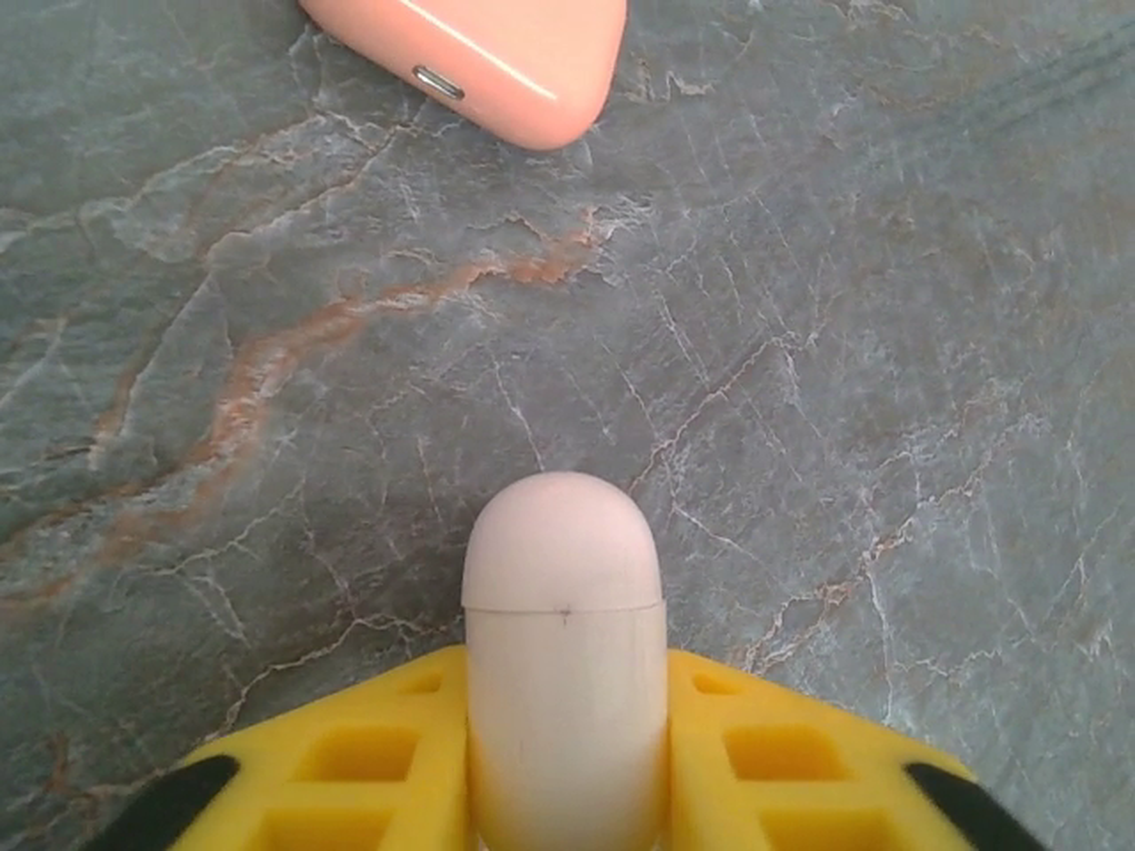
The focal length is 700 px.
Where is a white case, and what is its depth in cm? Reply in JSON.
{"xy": [564, 658], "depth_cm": 6.3}
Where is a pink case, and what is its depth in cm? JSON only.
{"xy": [499, 61], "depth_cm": 11.3}
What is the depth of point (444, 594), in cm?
11.5
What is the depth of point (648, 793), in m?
0.066
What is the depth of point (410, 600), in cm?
11.2
